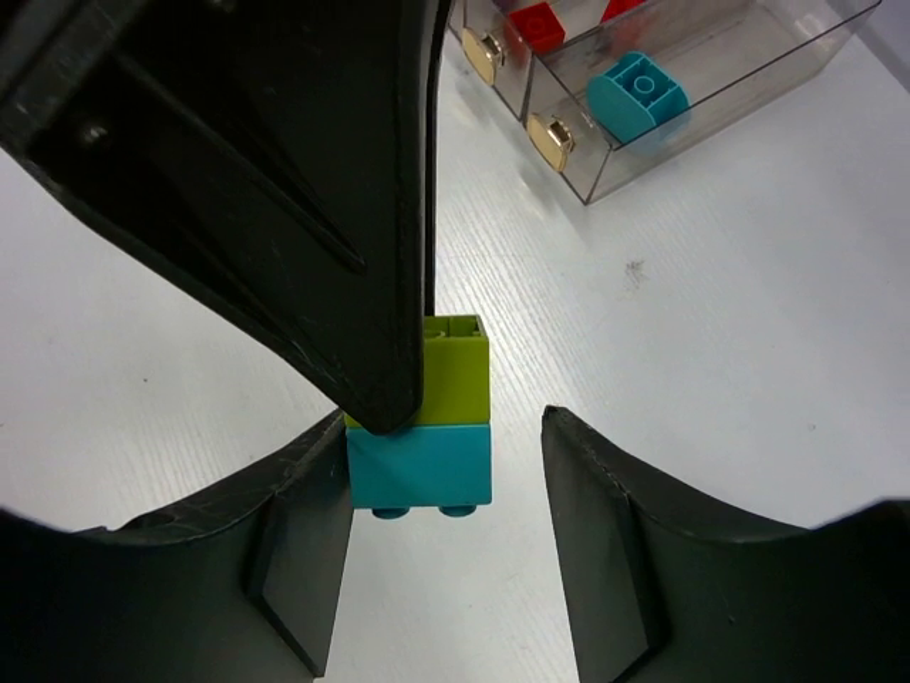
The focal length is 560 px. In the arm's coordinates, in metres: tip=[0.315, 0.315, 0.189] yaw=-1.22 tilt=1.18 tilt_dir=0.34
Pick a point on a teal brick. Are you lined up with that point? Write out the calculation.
Teal brick: at (423, 464)
Going straight down, the gripper lands at: (450, 417)
Offset right in the image ≈ -0.006 m
Offset up in the image ≈ -0.015 m
Image right, in the arm's axes = (cos(yaw), sin(yaw)) = (cos(-1.22), sin(-1.22)) = (0.344, -0.939)
Image up, in the arm's axes = (-sin(yaw), cos(yaw)) = (0.939, 0.344)
Move = offset right × image right + offset up × image up = -0.006 × (0.344, -0.939) + (-0.015) × (0.939, 0.344) = (-0.016, 0.000) m
Goal = tip + move = (0.315, 0.315) + (-0.016, 0.000) = (0.299, 0.315) m
Length of the move = √((-0.016)² + 0.000²) = 0.016 m
Lined up (within 0.02 m)? 0.016 < 0.02, so yes
